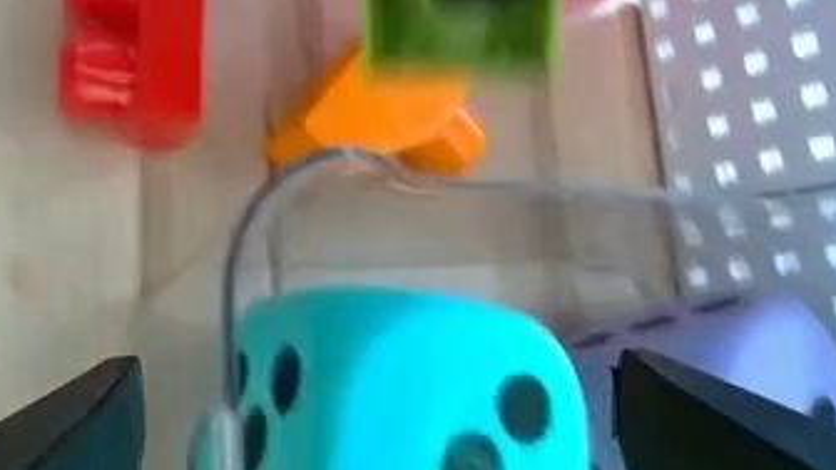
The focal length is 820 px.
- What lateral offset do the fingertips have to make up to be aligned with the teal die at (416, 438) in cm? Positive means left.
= -1.0
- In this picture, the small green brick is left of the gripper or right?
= right
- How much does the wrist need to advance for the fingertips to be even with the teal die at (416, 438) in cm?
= 6.4
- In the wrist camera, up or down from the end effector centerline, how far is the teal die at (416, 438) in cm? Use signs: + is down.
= 4.7
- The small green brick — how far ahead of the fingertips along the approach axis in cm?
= 4.5
